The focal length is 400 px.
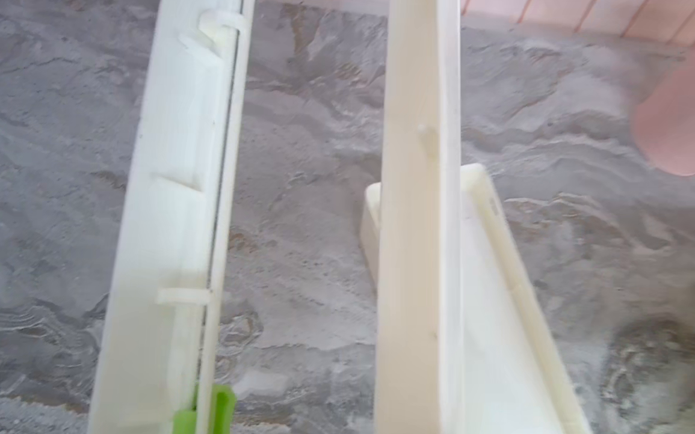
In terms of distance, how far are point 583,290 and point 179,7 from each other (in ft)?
1.038

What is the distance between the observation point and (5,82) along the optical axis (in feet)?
1.159

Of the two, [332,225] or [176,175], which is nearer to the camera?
[176,175]

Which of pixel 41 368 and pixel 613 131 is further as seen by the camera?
pixel 613 131

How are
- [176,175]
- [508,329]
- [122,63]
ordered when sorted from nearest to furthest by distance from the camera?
[176,175], [508,329], [122,63]

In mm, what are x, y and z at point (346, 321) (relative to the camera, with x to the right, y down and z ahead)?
(1, 70, 286)

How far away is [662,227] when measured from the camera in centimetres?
33.1

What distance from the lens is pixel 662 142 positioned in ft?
1.145

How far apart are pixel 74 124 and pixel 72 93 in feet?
0.086

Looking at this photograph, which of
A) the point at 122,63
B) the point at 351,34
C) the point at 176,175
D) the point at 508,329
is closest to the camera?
the point at 176,175

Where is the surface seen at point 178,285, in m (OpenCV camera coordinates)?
(-0.044, 0.018, 0.116)

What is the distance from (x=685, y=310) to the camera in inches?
11.77

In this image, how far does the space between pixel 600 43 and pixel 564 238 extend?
0.796 feet

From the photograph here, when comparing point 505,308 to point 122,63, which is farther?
point 122,63

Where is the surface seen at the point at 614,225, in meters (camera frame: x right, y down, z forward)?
(0.240, 0.007, 0.329)

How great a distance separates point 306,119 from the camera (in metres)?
0.354

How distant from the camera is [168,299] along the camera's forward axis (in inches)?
4.42

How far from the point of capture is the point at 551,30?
42.5cm

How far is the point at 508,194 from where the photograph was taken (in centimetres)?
33.6

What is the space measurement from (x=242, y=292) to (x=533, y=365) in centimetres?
19.5

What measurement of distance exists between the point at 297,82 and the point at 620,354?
34.1cm

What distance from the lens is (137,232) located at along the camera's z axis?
114mm

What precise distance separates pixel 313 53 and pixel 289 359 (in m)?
0.251
